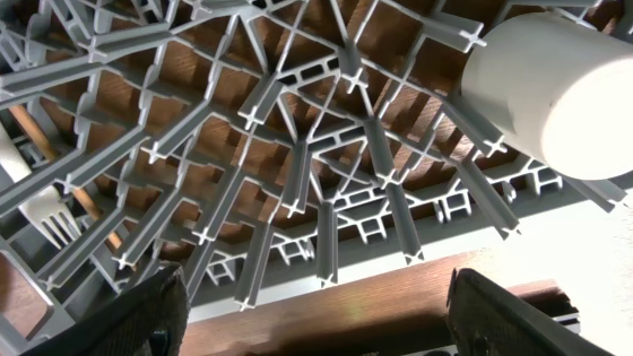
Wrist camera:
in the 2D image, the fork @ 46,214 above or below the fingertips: above
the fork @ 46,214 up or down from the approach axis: down
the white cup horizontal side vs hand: right
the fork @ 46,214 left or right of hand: left
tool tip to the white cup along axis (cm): 7.5
